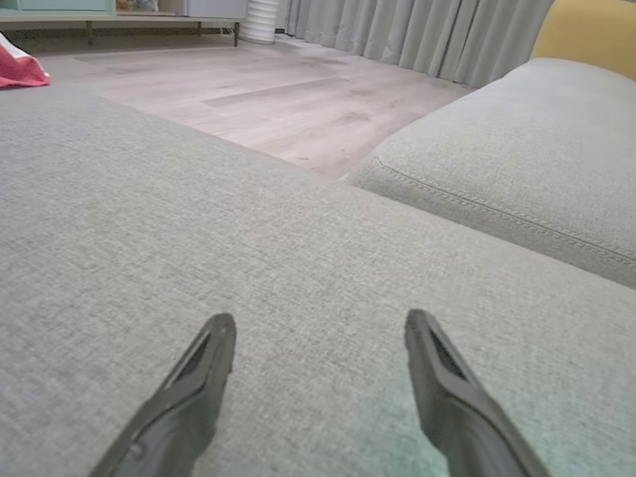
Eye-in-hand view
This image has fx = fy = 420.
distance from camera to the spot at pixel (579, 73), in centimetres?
148.6 cm
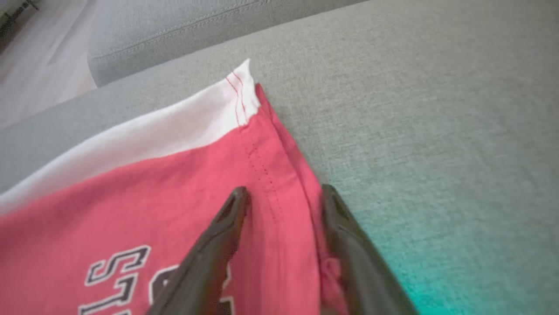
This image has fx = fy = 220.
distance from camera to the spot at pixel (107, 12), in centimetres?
37.1 cm
